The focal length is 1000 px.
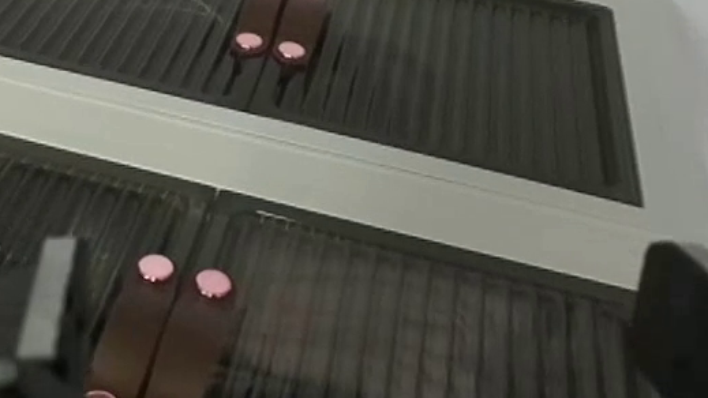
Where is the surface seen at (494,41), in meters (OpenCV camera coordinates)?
(0.082, -0.095, 0.625)

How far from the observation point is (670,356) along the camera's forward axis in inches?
6.41

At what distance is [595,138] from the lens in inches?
22.20

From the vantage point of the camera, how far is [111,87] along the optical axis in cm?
51.4

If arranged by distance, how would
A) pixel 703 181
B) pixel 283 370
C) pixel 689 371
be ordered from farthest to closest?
pixel 703 181 > pixel 283 370 > pixel 689 371

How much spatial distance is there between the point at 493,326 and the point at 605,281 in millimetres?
60

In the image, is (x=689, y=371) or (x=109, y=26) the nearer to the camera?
(x=689, y=371)

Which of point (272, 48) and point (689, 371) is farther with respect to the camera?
point (272, 48)

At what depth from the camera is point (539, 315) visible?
45.0 centimetres

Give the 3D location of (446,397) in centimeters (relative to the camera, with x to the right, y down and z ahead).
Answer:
(3.5, 7.8, 40.8)

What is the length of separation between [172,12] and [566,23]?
0.246 metres

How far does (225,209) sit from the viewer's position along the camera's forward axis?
464 millimetres

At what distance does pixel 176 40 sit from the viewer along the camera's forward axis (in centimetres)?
57.1

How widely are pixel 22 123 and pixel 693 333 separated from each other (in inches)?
15.42

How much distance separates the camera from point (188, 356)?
1.285ft

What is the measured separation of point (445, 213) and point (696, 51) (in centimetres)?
35.0

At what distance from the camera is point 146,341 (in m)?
0.395

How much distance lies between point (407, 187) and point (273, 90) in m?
0.102

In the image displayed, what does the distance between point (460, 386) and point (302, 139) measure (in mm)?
156

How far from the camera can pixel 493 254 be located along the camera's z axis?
0.469m

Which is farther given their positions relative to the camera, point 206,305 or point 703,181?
point 703,181

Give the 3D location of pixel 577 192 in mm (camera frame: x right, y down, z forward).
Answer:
(106, -3, 513)

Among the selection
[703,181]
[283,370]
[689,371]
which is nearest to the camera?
[689,371]
